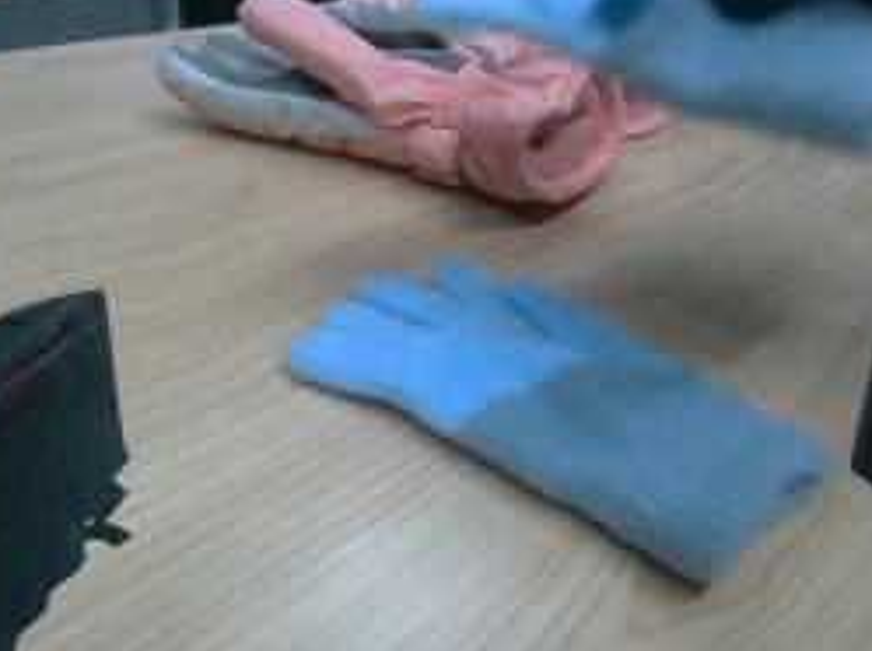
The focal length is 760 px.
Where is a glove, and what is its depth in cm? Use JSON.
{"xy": [464, 348], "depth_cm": 20.9}
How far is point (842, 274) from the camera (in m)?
0.283
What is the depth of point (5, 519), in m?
0.067
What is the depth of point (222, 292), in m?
0.245
